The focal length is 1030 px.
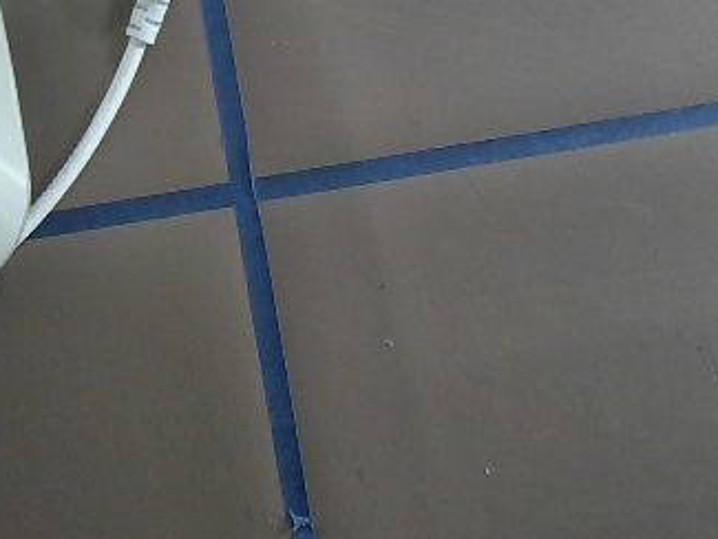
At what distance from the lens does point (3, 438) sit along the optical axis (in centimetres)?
40.0

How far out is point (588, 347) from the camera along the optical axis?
1.337 feet

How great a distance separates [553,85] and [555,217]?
0.175 ft

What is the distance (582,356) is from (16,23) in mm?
260

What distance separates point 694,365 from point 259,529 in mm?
183

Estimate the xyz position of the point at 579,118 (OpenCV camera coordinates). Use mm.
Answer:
(89, -61, 412)

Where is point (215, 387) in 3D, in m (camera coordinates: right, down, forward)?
(-0.056, 0.046, 0.403)

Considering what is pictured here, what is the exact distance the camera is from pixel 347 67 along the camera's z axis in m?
0.411

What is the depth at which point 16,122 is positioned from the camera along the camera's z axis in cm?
37.7

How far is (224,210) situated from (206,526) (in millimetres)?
124

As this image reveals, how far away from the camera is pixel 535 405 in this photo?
40.6 centimetres

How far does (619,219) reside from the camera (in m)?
0.410

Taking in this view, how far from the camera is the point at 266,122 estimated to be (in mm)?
409

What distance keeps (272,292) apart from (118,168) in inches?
3.08

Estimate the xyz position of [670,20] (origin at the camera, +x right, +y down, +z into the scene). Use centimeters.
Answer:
(12.6, -10.0, 41.4)

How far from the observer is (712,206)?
411 mm

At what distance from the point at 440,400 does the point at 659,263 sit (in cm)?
10.3

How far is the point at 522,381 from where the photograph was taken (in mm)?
406
